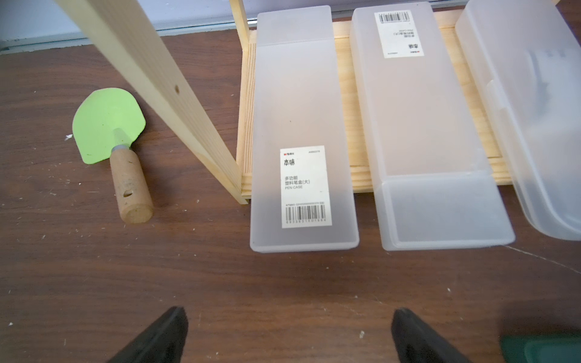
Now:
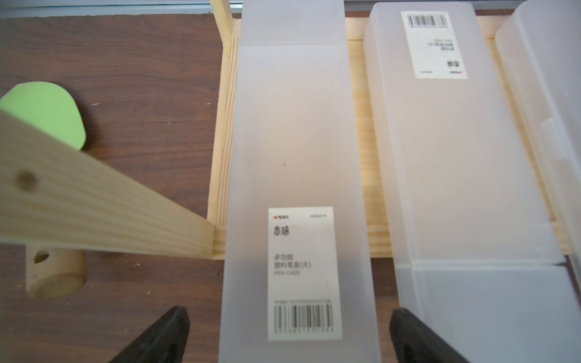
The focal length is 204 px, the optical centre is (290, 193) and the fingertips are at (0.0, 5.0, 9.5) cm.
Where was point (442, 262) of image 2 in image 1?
[403, 177]
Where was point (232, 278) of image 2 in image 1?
[256, 194]
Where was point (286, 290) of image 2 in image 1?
[293, 197]
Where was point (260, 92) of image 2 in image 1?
[272, 76]
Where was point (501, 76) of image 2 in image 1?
[459, 55]
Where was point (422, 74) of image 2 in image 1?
[389, 55]
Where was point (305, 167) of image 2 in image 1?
[305, 123]
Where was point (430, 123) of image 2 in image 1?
[395, 88]
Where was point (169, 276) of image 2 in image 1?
[208, 217]
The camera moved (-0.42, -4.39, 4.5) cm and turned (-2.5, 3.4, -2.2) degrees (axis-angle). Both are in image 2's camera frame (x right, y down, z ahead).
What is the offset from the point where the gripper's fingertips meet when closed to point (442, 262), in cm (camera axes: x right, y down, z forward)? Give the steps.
In image 1: (403, 177)
Lens distortion: small
Corrected for the turn = (403, 177) rotated by (2.5, -3.4, 2.2) degrees = (389, 173)
Disparity in y = 173 − 262 = -89 px
Pixels from centre = 173 − 193 = -20 px
Depth = (focal length × move down − pixels from centre × move ahead) ÷ disparity = (204 × (-4.39) − (-20) × 4.5) ÷ (-89) = (-895.56 − (-90)) ÷ (-89) = -805.56 ÷ (-89) = 9.1 cm
Right of the camera ≈ 6.7 cm
Down from the camera ≈ 2.8 cm
From the fingertips = (right, down, depth) − fingertips = (6.7, 2.8, 9.1) − (0.0, 5.0, 9.5) = (6.7, -2.2, -0.4) cm
If I closed now, would that point be between the fingertips? no
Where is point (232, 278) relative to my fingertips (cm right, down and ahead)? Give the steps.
In image 1: (256, 194)
Lens distortion: small
Corrected for the turn = (256, 194) rotated by (2.5, -3.4, 2.2) degrees = (244, 183)
Disparity in y = 183 − 278 = -95 px
Pixels from centre = 183 − 193 = -10 px
Depth = (focal length × move down − pixels from centre × move ahead) ÷ disparity = (204 × (-4.39) − (-10) × 4.5) ÷ (-95) = (-895.56 − (-45)) ÷ (-95) = -850.56 ÷ (-95) = 9.0 cm
Right of the camera ≈ -2.6 cm
Down from the camera ≈ 3.5 cm
From the fingertips = (right, down, depth) − fingertips = (-2.6, 3.5, 9.0) − (0.0, 5.0, 9.5) = (-2.6, -1.5, -0.5) cm
If I closed now, would that point be between the fingertips? maybe
